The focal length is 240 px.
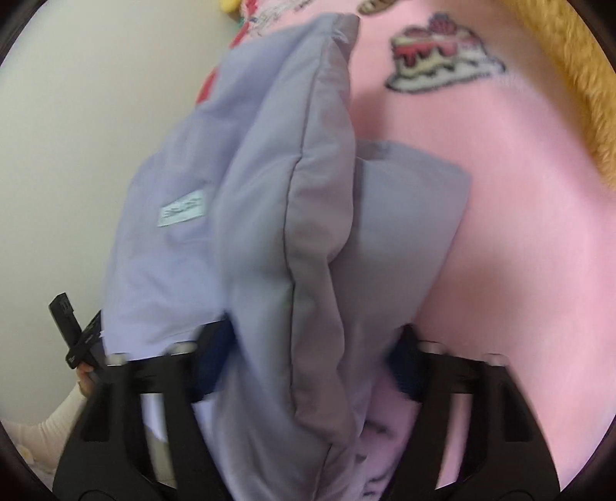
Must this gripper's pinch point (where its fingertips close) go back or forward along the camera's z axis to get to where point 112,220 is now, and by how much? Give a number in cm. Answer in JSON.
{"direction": "forward", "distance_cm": 52.6}

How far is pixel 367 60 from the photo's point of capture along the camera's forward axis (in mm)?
154

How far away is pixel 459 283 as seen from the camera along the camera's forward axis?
0.298ft

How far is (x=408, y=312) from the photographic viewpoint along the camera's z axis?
0.092m

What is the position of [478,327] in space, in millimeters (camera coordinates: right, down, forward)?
(75, 36, 80)

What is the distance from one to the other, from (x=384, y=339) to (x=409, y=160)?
81 millimetres

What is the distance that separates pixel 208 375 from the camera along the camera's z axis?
67mm

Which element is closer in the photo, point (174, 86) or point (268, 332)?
point (268, 332)

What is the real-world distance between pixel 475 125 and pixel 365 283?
0.340ft

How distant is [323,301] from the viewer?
7.2 cm

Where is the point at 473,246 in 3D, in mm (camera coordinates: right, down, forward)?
(76, 1, 89)

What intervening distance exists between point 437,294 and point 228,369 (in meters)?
0.097

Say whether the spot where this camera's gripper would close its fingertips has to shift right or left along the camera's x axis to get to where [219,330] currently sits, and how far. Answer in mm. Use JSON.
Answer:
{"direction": "left", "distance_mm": 33}

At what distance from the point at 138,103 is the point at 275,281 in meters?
1.019

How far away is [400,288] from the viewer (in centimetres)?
9.0

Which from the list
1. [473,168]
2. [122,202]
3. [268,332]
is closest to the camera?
[268,332]

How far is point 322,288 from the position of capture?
0.236 ft

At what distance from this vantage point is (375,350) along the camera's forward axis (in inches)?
3.48

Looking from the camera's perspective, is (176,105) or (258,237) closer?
(258,237)

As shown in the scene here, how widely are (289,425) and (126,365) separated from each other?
2.37 inches

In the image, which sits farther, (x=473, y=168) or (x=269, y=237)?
(x=473, y=168)

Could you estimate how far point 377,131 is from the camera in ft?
0.454

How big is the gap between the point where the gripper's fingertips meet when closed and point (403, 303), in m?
0.056

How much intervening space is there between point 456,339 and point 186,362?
108 millimetres

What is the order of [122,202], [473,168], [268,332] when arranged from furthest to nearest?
[122,202] → [473,168] → [268,332]

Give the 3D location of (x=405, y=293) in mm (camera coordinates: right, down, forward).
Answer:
(40, 20, 91)

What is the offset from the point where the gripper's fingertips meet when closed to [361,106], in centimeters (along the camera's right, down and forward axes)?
(3.9, -13.9, 2.3)
